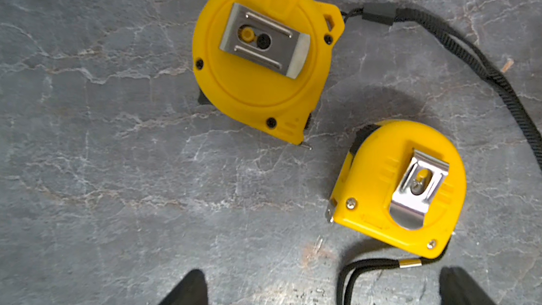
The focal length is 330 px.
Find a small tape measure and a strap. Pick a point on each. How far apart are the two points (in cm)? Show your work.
Small tape measure: at (398, 192), depth: about 14.7 cm
Strap: at (385, 13), depth: about 16.1 cm
Difference across the image: about 7.9 cm
Depth difference = 16.1 - 14.7 = 1.4 cm
Total distance = sqrt(difference across the image^2 + depth difference^2) = sqrt(7.9^2 + 1.4^2) = 8.0 cm
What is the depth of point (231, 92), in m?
0.134
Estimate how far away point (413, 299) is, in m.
0.174
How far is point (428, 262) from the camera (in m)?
0.158
